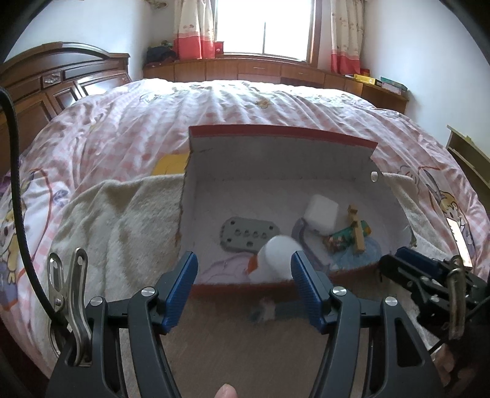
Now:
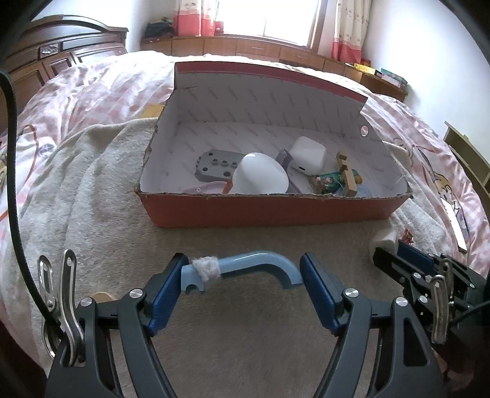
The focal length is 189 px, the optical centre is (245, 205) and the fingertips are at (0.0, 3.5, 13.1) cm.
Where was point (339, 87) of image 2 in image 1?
[350, 137]
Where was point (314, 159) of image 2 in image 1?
[328, 221]
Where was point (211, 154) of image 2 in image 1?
[233, 222]
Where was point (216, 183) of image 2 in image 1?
[241, 255]
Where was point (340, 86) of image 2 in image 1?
[351, 136]
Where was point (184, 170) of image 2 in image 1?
[209, 239]
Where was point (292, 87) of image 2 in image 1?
[305, 144]
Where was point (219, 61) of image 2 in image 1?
[234, 124]
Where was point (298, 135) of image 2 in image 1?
[312, 192]
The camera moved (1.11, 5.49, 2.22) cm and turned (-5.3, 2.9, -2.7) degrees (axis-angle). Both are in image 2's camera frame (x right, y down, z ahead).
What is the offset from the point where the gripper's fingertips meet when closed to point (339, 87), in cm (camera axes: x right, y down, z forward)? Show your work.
Match in image 1: (350, 137)
Lens distortion: too large to triangulate
Depth ≈ 19.8 cm
Right of the camera ≈ 13.0 cm
Down from the camera ≈ -16.3 cm
From the fingertips = (right, down, depth) - fingertips = (13.0, -16.3, 19.8) - (0.0, 3.5, 13.1) = (13.0, -19.8, 6.7) cm
Would the fingertips close on that exact spot? no
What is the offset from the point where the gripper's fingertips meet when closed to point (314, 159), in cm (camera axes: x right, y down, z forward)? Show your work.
Match in image 1: (328, 221)
Lens distortion: too large to triangulate
Depth ≈ 19.6 cm
Right of the camera ≈ 7.7 cm
Down from the camera ≈ -5.2 cm
From the fingertips = (right, down, depth) - fingertips = (7.7, -5.2, 19.6) - (0.0, 3.5, 13.1) = (7.7, -8.7, 6.5) cm
Would the fingertips close on that exact spot? no
